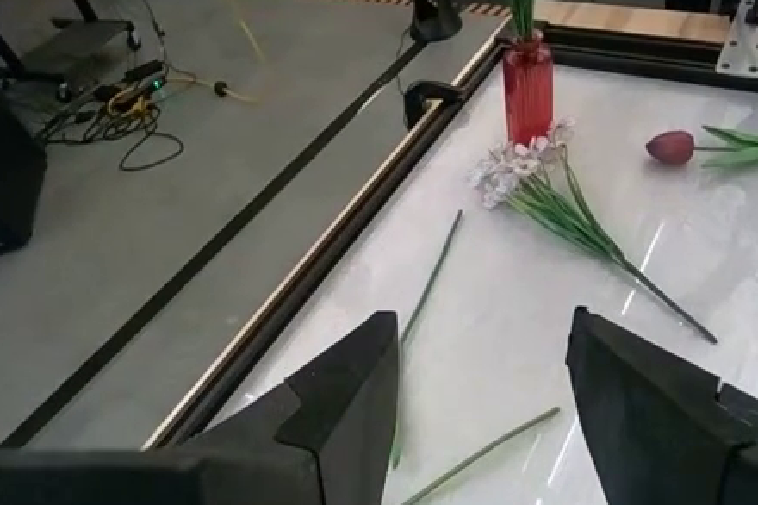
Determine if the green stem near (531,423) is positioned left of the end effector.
no
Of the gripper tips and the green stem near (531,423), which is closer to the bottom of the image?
the green stem near (531,423)
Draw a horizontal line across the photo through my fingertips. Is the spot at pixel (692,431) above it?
no
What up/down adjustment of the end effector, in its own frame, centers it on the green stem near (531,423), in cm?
down: 22.3 cm
